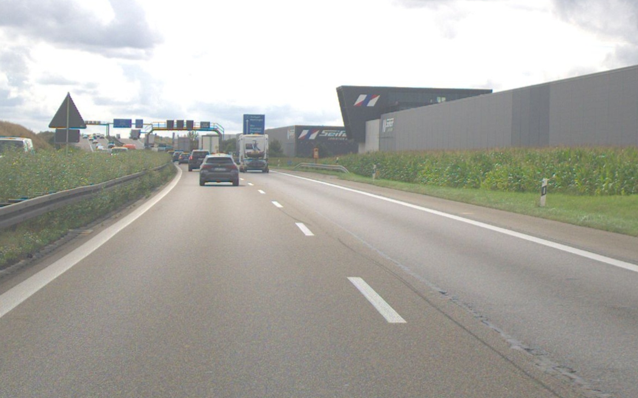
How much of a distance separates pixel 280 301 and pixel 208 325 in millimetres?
2725

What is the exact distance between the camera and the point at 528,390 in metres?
12.2

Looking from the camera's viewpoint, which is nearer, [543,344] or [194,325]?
[543,344]

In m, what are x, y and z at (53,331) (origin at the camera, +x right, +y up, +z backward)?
(-2.24, -1.12, -15.83)

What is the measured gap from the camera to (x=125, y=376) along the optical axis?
1281 cm

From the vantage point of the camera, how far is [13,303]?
18.7 m

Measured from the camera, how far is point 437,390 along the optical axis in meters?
12.2

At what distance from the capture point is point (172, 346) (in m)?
14.7

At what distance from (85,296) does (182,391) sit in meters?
7.56

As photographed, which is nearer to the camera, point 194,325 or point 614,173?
point 194,325

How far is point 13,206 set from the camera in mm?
27090

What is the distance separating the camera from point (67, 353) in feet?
46.4

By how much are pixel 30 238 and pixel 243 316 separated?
10.6 m

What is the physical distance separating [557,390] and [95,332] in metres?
5.01

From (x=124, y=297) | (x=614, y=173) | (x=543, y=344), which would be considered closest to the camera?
(x=543, y=344)

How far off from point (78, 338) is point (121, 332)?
0.66 metres

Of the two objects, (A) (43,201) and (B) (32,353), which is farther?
(A) (43,201)

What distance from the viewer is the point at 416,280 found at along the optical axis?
22.4m

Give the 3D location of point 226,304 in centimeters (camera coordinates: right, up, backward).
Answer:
(-93, -105, -1878)

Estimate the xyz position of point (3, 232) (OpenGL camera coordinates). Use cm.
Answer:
(-398, -42, -2355)

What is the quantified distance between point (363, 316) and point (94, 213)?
780 inches

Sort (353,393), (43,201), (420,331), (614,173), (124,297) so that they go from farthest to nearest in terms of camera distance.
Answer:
(614,173) → (43,201) → (124,297) → (420,331) → (353,393)

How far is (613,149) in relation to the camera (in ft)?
221
